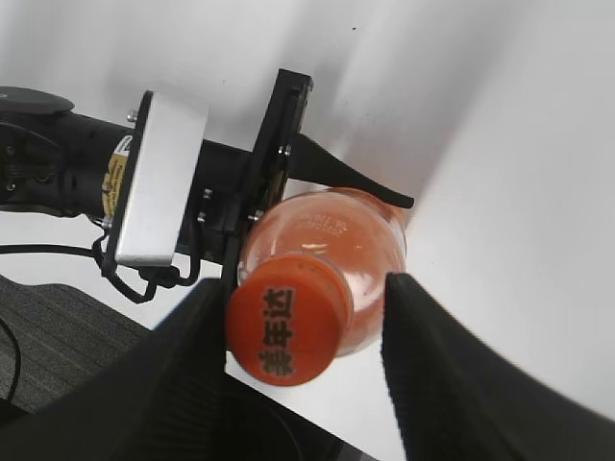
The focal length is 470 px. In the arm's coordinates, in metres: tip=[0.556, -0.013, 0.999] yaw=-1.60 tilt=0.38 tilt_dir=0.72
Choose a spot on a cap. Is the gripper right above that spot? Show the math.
Cap: pixel (289, 327)
Going straight down, the gripper lands at: (305, 311)
Gap right in the image ≈ -0.001 m
Gap up in the image ≈ 0.000 m
Image right, in the arm's axes = (cos(yaw), sin(yaw)) = (cos(-1.60), sin(-1.60)) = (-0.029, -1.000)
Image up, in the arm's axes = (-sin(yaw), cos(yaw)) = (1.000, -0.029)
Move = gap right * image right + gap up * image up = -0.001 * (-0.029, -1.000) + 0.000 * (1.000, -0.029) = (0.000, 0.001) m
Goal = tip + move = (0.556, -0.013) + (0.000, 0.001) = (0.556, -0.012) m
Distance to move = sqrt(0.000^2 + 0.001^2) = 0.001 m
Lined up (within 0.02 m)? 0.001 < 0.02, so yes
